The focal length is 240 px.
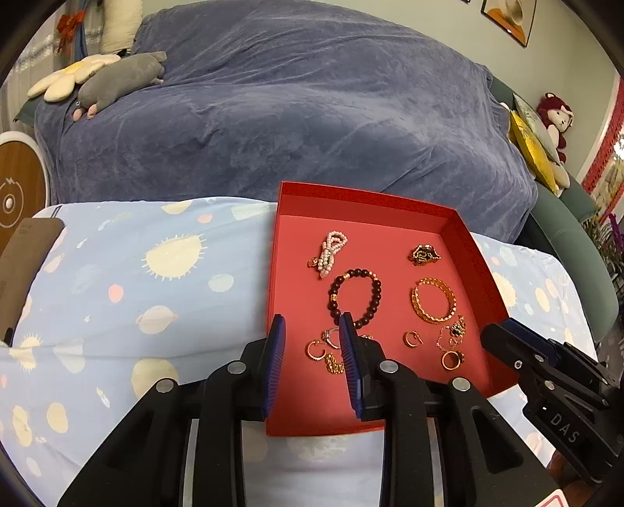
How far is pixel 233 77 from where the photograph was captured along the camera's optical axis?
28.30 inches

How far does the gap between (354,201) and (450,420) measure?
0.839 feet

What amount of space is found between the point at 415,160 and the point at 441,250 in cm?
49.6

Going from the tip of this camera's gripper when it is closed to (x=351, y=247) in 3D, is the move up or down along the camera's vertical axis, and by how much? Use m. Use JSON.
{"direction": "up", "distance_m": 0.051}

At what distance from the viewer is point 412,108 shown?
79.4 centimetres

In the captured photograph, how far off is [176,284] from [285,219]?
0.478 ft

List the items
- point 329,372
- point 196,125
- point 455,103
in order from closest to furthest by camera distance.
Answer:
point 329,372
point 196,125
point 455,103

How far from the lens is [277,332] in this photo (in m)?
0.103

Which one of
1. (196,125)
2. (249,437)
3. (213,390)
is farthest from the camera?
(196,125)

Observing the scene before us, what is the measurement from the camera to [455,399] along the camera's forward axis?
0.056 metres

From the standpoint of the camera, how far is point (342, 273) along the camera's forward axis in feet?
0.824

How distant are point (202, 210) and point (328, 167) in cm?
48.1

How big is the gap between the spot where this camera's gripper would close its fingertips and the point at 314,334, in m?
0.079

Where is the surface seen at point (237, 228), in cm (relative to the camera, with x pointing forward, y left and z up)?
(26.4, 8.6, 3.9)

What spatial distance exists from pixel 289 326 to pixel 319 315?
0.029 meters

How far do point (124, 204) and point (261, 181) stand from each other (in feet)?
1.510

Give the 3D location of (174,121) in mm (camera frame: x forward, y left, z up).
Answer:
(530, 402, 409)

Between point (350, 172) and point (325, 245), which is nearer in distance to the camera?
point (325, 245)

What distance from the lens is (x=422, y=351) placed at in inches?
8.19

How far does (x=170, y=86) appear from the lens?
0.633 m

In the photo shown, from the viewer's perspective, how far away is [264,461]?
0.129 meters

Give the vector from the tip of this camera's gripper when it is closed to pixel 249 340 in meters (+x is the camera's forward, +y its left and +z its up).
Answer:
(0.058, 0.053, -0.030)

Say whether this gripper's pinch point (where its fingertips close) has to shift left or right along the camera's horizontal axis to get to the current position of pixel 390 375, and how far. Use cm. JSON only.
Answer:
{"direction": "right", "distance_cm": 2.5}

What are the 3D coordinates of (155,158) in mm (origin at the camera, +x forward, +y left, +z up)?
(577, 485, 321)

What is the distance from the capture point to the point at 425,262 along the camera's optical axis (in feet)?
0.893

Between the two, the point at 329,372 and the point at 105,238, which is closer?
the point at 329,372

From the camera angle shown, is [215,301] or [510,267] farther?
[510,267]
